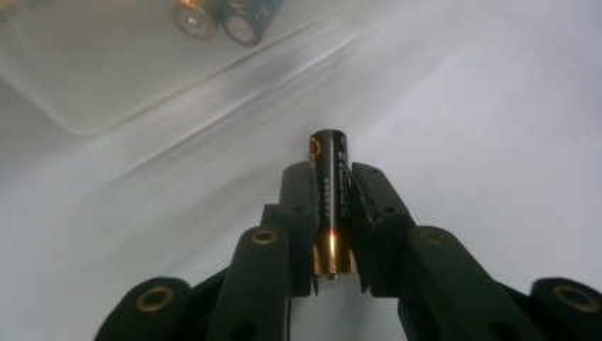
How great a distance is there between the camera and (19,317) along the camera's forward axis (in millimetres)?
86

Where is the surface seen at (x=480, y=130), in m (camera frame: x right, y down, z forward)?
(0.082, -0.019, 0.139)

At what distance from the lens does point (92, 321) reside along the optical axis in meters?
0.088

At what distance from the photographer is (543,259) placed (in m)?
0.121

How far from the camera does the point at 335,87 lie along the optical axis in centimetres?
13.4

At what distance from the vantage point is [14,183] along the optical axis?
0.320 ft

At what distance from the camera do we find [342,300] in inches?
3.99

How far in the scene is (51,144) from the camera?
0.341 feet

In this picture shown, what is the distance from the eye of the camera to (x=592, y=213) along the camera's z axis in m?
0.133

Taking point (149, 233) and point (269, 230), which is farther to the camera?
point (149, 233)

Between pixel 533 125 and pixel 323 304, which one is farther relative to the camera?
pixel 533 125

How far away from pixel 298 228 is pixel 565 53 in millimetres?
192

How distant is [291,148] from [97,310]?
0.080 m

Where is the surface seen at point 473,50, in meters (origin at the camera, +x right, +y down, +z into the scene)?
(0.089, -0.062, 0.158)

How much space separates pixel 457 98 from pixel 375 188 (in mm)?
91

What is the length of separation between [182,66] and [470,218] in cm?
13.0

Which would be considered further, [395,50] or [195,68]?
[395,50]
